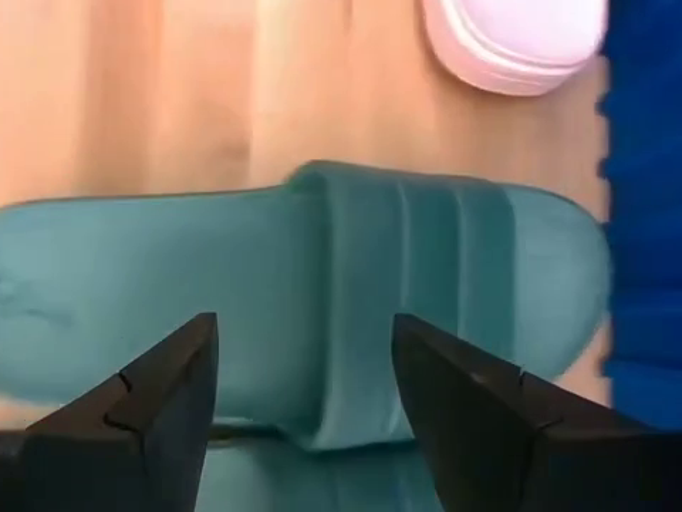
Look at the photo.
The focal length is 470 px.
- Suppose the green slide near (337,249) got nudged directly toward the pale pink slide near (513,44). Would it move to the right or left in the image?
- Right.
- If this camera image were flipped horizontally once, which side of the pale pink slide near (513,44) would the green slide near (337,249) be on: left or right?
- Right.
